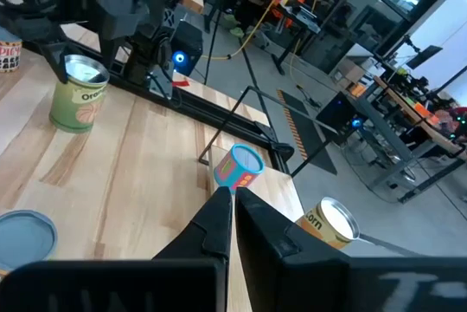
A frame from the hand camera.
the large can at pixel (x=79, y=94) len: 0.118m.
camera-to-large can at pixel (x=79, y=94) distance: 0.397m.
